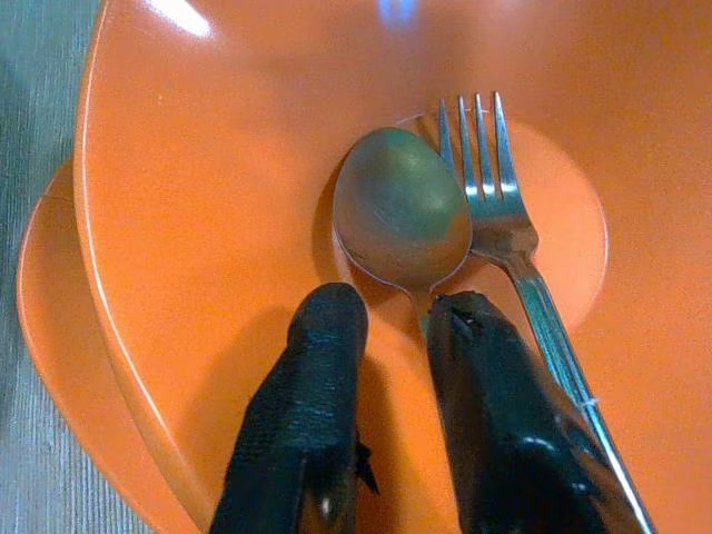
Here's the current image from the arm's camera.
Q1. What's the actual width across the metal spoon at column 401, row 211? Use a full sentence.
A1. The metal spoon at column 401, row 211 is approximately 4.5 centimetres in width.

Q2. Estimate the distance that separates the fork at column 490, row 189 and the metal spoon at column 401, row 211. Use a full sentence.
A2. Measured point to point, the fork at column 490, row 189 and the metal spoon at column 401, row 211 are 3.7 centimetres apart.

